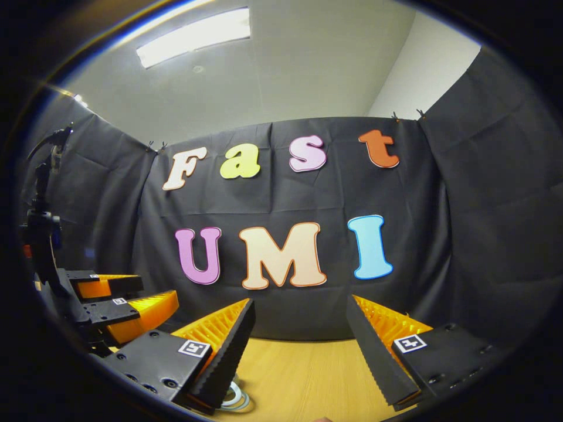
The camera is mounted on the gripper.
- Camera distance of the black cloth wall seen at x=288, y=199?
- Estimated at 33.8in.
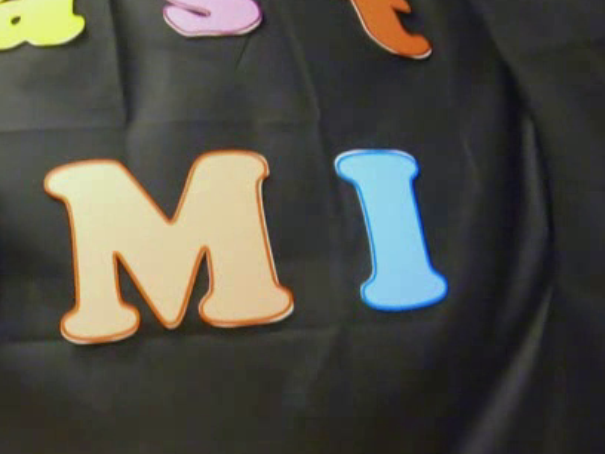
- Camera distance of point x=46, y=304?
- Estimated at 21.7in.
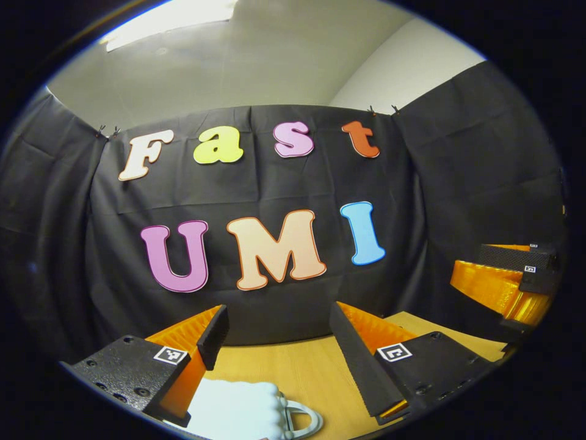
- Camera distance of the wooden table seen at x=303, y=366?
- Estimated at 20.3in.
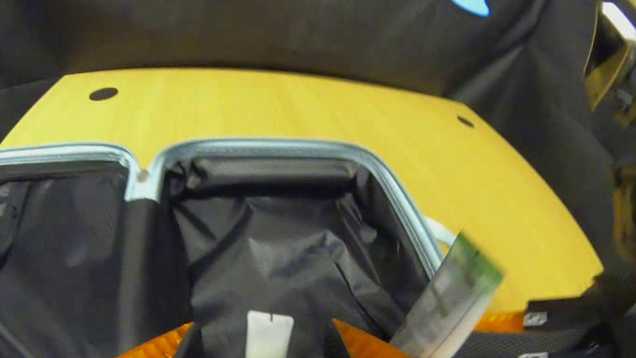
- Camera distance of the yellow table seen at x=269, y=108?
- Estimated at 20.0in.
